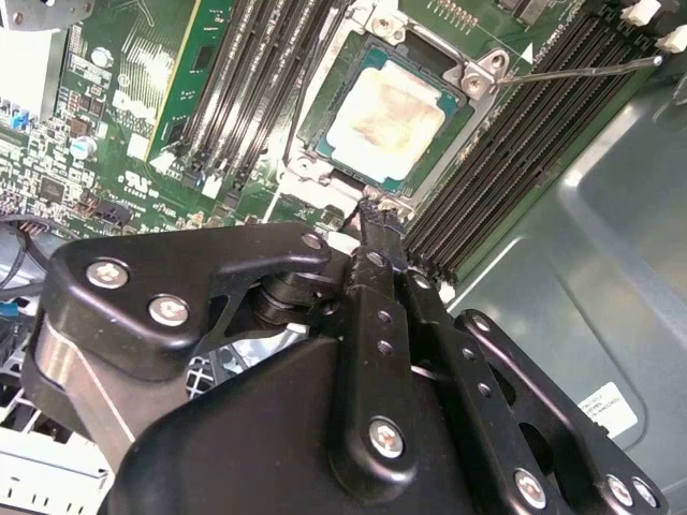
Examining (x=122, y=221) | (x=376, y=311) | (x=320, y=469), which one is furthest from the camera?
(x=122, y=221)

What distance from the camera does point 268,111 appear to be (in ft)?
0.628

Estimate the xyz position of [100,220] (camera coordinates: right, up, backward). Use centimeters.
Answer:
(-13.0, 1.9, -22.8)

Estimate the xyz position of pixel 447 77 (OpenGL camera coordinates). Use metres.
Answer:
(0.046, 0.077, -0.184)

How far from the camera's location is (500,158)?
204mm

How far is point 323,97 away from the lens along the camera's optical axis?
0.189 meters

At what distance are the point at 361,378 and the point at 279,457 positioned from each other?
0.019 metres

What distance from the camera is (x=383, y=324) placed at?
0.295 feet

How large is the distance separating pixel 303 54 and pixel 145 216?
0.119 meters

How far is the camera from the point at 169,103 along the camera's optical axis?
162mm

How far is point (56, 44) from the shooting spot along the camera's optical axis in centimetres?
17.2

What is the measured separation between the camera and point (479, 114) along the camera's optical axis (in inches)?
7.60

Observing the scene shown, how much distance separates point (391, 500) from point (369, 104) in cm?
16.0

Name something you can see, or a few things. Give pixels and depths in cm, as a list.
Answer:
- cpu (383, 113): 18.7 cm
- thin locking lever (580, 72): 17.9 cm

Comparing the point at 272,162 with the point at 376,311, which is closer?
the point at 376,311

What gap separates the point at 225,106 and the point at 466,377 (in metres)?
0.159

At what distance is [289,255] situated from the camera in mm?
104

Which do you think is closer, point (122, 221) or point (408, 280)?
point (408, 280)
